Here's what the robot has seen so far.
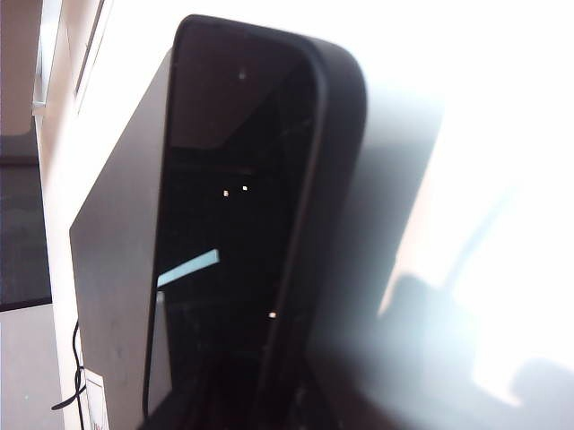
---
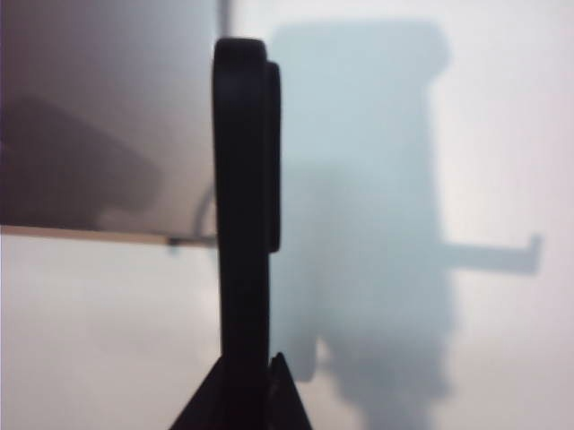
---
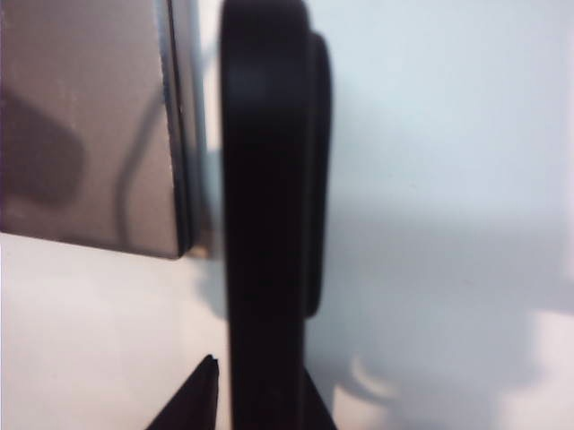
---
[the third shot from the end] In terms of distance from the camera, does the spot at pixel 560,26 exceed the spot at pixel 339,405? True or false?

False.

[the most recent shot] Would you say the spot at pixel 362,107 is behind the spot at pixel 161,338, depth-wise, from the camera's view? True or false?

False.

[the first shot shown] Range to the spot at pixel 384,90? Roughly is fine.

Around 95 millimetres.

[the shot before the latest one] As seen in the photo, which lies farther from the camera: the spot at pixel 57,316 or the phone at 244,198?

The spot at pixel 57,316.

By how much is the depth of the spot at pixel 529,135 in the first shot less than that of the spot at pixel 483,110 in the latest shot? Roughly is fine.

40 millimetres.

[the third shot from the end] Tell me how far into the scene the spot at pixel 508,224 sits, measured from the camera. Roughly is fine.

Around 74 millimetres.

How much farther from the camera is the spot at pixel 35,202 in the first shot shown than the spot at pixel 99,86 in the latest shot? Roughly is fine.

2317 millimetres.

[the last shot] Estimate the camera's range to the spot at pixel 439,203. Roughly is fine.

Around 122 millimetres.

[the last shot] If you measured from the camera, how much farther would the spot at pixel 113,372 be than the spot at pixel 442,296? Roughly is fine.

Around 55 millimetres.

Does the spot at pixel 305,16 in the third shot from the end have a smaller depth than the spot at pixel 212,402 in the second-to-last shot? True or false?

False.

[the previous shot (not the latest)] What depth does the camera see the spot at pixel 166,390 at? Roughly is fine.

Around 248 millimetres.

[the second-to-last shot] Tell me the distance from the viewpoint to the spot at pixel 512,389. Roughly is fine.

Around 205 millimetres.

